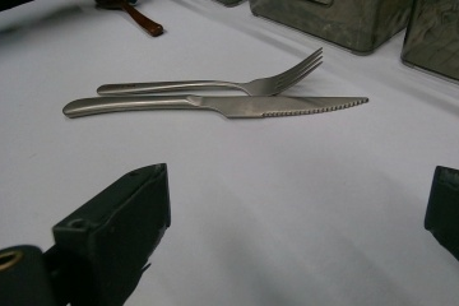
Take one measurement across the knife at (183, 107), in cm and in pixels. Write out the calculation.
Actual span ≈ 21.8 cm
Edges: (64, 107), (347, 107)
Span in the image = 347 - 64 = 283 px
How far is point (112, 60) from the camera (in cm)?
27.0
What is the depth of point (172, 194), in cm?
15.8
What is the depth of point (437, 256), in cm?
11.8
